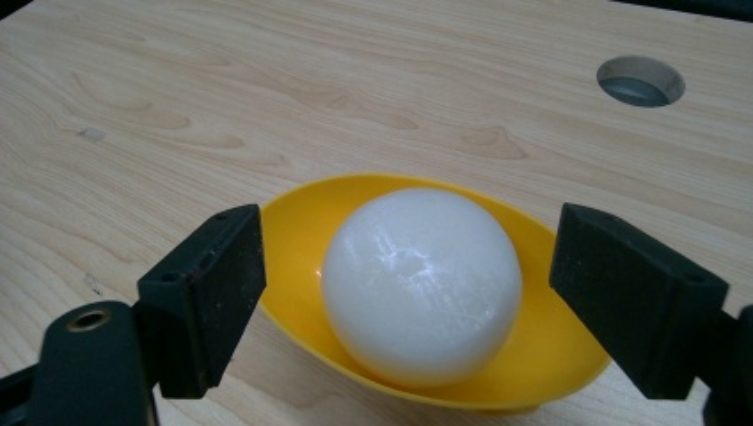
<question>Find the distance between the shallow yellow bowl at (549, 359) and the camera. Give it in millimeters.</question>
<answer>126</answer>
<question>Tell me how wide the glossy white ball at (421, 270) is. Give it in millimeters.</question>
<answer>61</answer>
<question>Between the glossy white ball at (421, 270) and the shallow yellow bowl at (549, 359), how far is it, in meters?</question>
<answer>0.053</answer>
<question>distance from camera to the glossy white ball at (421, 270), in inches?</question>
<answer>4.7</answer>
